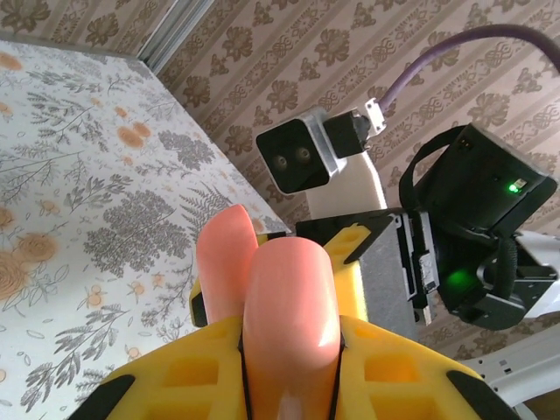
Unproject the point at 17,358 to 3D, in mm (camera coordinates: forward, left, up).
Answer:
(242, 191, -106)

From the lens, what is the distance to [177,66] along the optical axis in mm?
743

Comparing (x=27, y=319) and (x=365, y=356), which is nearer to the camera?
(x=365, y=356)

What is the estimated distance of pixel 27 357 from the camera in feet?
0.81

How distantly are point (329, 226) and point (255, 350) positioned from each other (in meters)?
0.13

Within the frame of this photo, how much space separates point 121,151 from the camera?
0.46 m

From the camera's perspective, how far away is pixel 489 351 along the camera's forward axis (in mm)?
731

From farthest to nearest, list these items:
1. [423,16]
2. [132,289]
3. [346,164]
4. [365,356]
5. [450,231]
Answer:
[423,16] → [132,289] → [450,231] → [346,164] → [365,356]

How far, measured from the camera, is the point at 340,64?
0.66m

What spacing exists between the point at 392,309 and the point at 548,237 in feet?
0.84

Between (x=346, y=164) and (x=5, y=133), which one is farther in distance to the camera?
(x=5, y=133)

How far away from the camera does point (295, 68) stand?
2.233 ft

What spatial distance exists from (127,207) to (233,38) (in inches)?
18.05

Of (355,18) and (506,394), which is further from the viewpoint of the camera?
(355,18)

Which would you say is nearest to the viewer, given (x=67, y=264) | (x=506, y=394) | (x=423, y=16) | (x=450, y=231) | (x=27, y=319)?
(x=450, y=231)

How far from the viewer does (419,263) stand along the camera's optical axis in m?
0.16

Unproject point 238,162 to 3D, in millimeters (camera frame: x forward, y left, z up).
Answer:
(773, 101, 109)

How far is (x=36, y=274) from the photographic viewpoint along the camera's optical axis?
0.939 ft

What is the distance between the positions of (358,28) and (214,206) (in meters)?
0.42

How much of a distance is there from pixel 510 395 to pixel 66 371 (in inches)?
18.58

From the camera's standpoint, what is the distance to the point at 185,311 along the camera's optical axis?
38.2cm

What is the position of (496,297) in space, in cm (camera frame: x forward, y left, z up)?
(24.3, -15.4, -6.2)

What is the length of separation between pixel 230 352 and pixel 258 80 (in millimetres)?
705
